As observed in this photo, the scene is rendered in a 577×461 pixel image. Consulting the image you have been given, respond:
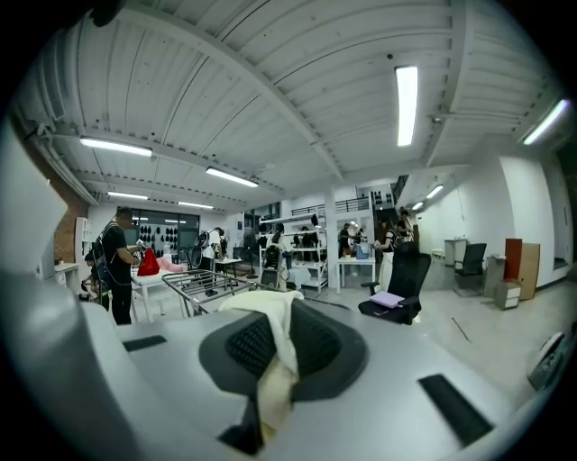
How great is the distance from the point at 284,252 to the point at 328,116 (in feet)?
7.100

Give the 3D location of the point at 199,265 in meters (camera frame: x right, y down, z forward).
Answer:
(-1.925, 0.692, 2.478)

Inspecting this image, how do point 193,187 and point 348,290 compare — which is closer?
point 348,290

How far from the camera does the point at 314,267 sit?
2.958 m

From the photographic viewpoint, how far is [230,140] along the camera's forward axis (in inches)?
75.27

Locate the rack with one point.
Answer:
(203, 286)

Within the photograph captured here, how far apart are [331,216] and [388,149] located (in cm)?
201.5

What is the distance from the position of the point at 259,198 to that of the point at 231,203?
1.176 m

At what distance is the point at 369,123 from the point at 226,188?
3.937 meters

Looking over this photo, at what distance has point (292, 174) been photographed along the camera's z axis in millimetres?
3289

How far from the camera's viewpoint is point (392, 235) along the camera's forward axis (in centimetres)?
221.7

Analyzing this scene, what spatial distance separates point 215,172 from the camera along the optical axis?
2214 mm

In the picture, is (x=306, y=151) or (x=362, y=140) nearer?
(x=362, y=140)

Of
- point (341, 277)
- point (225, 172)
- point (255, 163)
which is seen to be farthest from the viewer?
point (341, 277)

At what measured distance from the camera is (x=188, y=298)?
56.6cm

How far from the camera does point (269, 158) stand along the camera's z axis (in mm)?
2580

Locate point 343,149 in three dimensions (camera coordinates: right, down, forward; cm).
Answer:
(97.1, -158.3, 225.5)

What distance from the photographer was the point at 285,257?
223.1 cm
